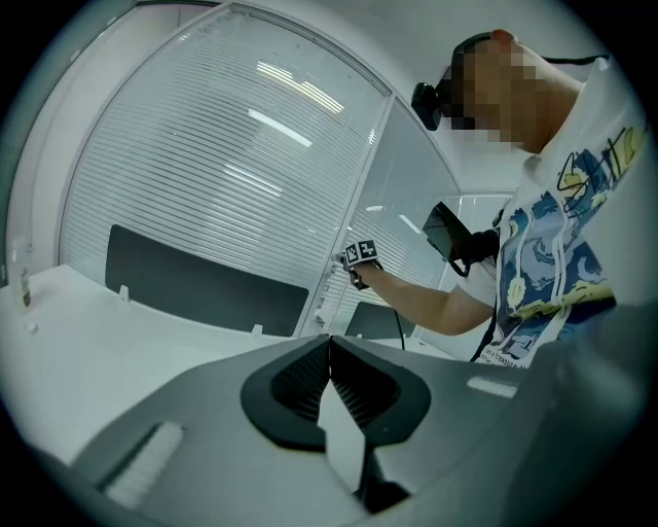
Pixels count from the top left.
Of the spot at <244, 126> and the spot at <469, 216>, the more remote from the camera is the spot at <469, 216>.
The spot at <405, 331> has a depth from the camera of 107 cm.
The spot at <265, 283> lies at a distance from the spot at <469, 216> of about 174 cm.
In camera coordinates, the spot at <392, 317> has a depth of 94 cm.
